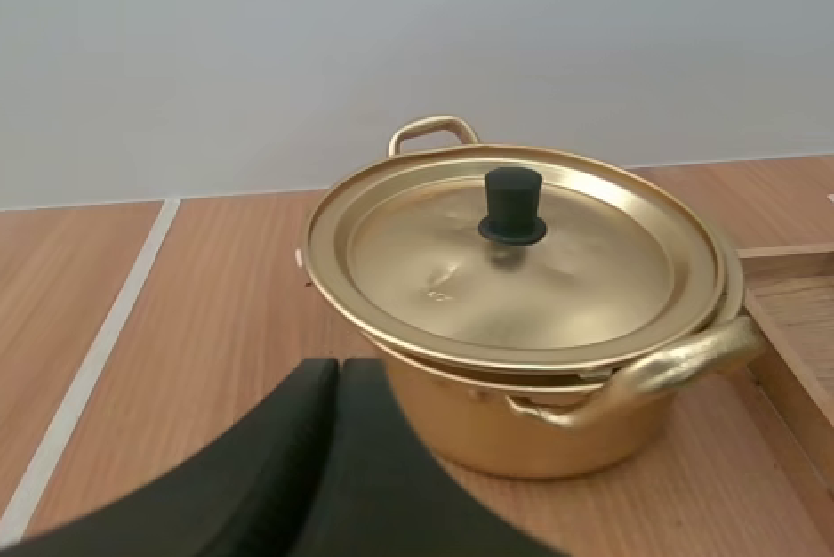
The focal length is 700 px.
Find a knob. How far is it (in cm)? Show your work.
Location: (511, 203)
Edges: (512, 168), (512, 246)
Size in pixels = 246 - 168 = 78 px
Actual size ≈ 3.1 cm
Depth = focal length × actual size / size in pixels = 700 × 3.1 / 78 = 27.8 cm
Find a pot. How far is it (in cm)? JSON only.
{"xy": [502, 440], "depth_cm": 24.9}
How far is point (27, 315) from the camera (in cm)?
38.0
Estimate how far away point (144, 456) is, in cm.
29.1
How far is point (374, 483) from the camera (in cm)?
7.4
